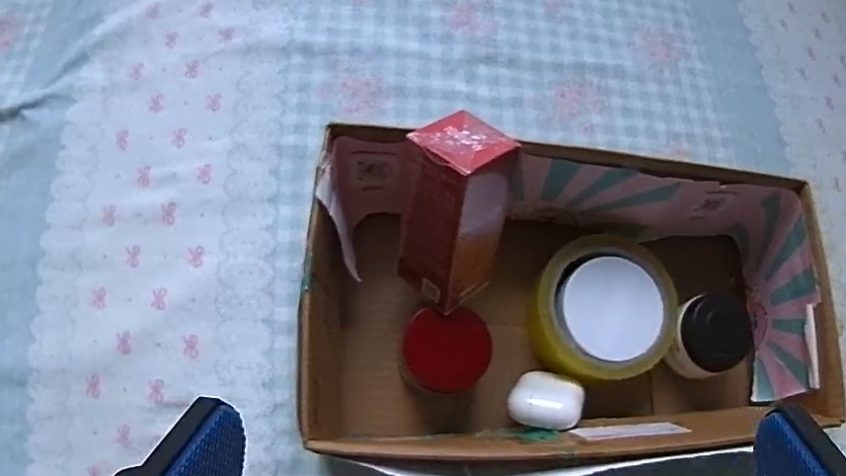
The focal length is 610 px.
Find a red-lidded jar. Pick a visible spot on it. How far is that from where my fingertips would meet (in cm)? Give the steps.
Where the fingertips would meet: at (501, 393), depth ≈ 13.1 cm
Red-lidded jar: at (445, 349), depth ≈ 34.5 cm
Forward = object depth - fingertip depth = 34.5 - 13.1 = 21.4 cm
Right of the fingertips ≈ -3.2 cm
Down from the fingertips ≈ 3.1 cm
Straight-line distance = sqrt(forward^2 + right^2 + down^2) = sqrt(21.4^2 + (-3.2)^2 + 3.1^2) = 21.9 cm
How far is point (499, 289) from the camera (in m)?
0.41
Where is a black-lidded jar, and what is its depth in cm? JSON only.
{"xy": [712, 333], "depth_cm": 37.6}
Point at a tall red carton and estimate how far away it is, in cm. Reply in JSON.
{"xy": [453, 212], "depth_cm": 29.8}
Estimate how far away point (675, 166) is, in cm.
36.0
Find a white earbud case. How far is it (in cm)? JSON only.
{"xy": [547, 400], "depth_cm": 34.0}
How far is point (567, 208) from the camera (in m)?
0.40
